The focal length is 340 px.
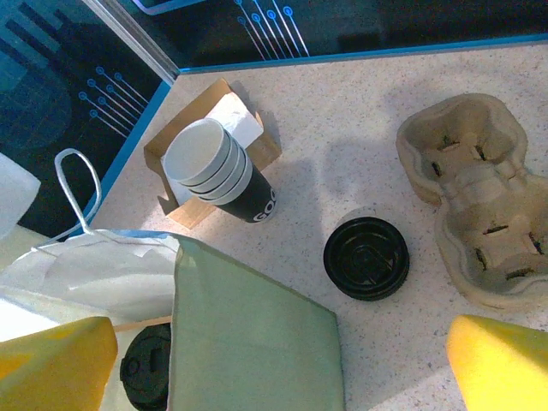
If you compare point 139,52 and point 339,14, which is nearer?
point 339,14

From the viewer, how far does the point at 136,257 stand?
0.808 ft

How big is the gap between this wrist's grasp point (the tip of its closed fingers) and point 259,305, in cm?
15.4

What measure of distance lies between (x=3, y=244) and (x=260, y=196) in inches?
17.18

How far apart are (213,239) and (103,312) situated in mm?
217

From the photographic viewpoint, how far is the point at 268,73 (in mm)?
667

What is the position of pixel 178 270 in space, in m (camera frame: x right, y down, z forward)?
(-0.050, 0.031, 0.172)

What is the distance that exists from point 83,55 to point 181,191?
42.5 cm

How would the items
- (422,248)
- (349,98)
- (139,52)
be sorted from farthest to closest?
1. (139,52)
2. (349,98)
3. (422,248)

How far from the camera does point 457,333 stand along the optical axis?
0.09m

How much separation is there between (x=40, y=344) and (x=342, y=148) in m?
0.46

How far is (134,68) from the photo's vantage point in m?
0.84

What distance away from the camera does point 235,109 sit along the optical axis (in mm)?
640

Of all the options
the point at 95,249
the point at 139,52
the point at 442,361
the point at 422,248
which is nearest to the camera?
the point at 95,249

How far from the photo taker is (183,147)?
1.347ft

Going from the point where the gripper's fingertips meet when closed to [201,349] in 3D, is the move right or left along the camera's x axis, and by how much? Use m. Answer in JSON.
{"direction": "left", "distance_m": 0.039}

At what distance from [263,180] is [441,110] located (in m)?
0.23

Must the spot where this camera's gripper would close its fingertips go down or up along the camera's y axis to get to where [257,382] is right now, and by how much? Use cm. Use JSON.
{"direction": "down", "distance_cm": 7.6}

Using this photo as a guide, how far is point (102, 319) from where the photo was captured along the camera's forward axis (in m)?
0.09

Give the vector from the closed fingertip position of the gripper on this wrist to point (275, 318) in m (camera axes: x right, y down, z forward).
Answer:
(-0.001, 0.050, 0.164)

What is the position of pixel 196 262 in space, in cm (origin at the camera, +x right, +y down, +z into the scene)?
(-4.4, 3.0, 18.8)

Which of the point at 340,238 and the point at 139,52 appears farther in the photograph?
the point at 139,52

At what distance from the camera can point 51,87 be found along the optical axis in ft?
2.31

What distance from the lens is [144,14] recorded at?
74.5 cm

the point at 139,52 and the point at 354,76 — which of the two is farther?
the point at 139,52

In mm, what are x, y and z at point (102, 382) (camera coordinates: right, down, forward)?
(-46, 46, 88)

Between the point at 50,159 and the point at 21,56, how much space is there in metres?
0.20
